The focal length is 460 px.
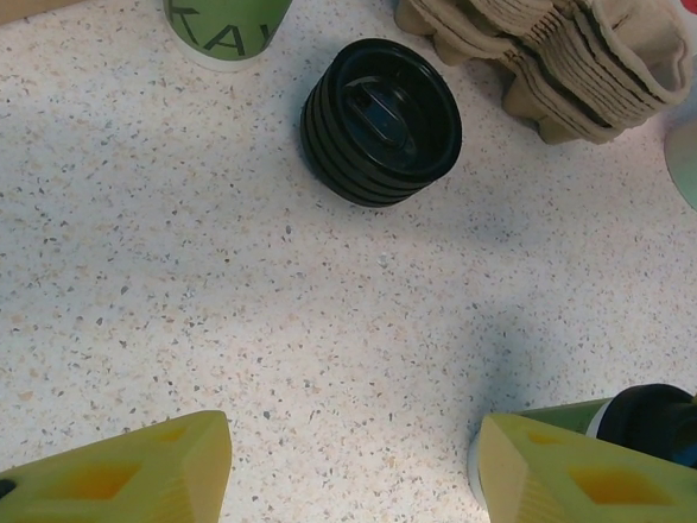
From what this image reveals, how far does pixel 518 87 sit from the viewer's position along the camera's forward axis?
1.135 ft

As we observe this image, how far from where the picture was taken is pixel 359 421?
0.851 feet

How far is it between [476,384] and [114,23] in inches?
12.25

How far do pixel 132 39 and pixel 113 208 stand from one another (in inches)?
4.24

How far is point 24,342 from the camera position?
0.208 metres

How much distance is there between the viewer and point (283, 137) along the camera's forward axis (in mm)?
292

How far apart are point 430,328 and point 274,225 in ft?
0.384

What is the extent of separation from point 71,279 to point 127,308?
0.029 metres

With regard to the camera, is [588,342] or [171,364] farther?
[588,342]

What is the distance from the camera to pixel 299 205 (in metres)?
0.283

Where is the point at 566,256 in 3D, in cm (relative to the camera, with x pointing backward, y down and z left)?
(-36.2, -0.4, -17.2)

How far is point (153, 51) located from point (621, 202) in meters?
0.391

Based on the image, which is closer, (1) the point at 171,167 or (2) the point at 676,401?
(2) the point at 676,401

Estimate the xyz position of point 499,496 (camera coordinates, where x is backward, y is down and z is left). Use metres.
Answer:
(-0.081, 0.042, -0.027)

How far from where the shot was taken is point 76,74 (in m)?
0.252

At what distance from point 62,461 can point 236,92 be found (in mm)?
260

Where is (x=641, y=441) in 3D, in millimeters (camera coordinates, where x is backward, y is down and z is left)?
(-185, 73, -119)

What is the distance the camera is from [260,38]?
26.6 centimetres

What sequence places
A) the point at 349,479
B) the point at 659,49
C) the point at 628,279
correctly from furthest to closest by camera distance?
the point at 628,279, the point at 659,49, the point at 349,479

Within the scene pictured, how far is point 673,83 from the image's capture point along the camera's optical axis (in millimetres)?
315

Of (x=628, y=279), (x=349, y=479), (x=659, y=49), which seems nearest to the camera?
(x=349, y=479)

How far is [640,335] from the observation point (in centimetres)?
37.0

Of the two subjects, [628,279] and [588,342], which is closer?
[588,342]
